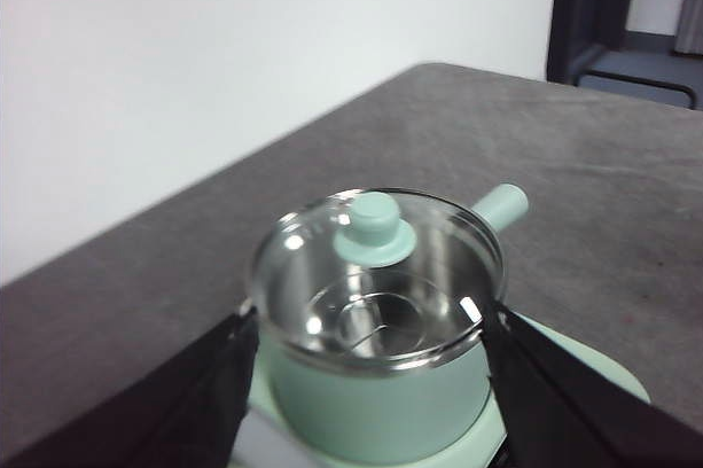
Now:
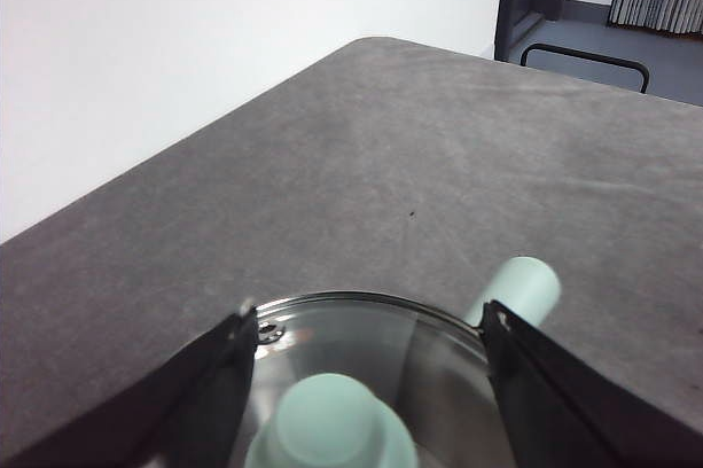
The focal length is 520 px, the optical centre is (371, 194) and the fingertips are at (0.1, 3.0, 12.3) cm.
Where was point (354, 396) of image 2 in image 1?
[387, 199]
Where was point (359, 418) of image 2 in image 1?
[389, 206]
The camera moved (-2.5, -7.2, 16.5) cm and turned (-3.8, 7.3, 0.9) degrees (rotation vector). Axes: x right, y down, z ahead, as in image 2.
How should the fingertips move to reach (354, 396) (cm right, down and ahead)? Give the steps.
Same point in image 1: (387, 199)
Lens distortion: small
With the camera's turn undone = (387, 199) rotated by (3.8, -7.3, -0.9) degrees = (320, 165)
Parallax in y = 165 - 396 = -231 px
Pixels from centre = 165 - 194 = -29 px
Depth = (focal length * move down - pixels from centre * move ahead) / parallax = (520 * (-7.2) - (-29) * 16.5) / (-231) = (-3744 - (-478.5)) / (-231) = -3265.5 / (-231) = 14.1 cm
Right of the camera = (x - centre x) * depth / focal length = (354 - 371) * 14.1 / 520 = -0.5 cm
Down from the camera = (y - centre y) * depth / focal length = (396 - 194) * 14.1 / 520 = 5.5 cm
From the fingertips = (right, down, depth) - fingertips = (-0.5, 5.5, 14.1) - (0.1, 3.0, 12.3) = (-0.6, 2.5, 1.8) cm
Between the fingers? no
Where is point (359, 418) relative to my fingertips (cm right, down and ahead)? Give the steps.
Same point in image 1: (389, 206)
Lens distortion: small
With the camera's turn undone = (389, 206) rotated by (3.8, -7.3, -0.9) degrees = (322, 172)
Parallax in y = 172 - 418 = -246 px
Pixels from centre = 172 - 194 = -22 px
Depth = (focal length * move down - pixels from centre * move ahead) / parallax = (520 * (-7.2) - (-22) * 16.5) / (-246) = (-3744 - (-363)) / (-246) = -3381 / (-246) = 13.7 cm
Right of the camera = (x - centre x) * depth / focal length = (359 - 371) * 13.7 / 520 = -0.3 cm
Down from the camera = (y - centre y) * depth / focal length = (418 - 194) * 13.7 / 520 = 5.9 cm
From the fingertips = (right, down, depth) - fingertips = (-0.3, 5.9, 13.7) - (0.1, 3.0, 12.3) = (-0.4, 2.9, 1.4) cm
Between the fingers? no
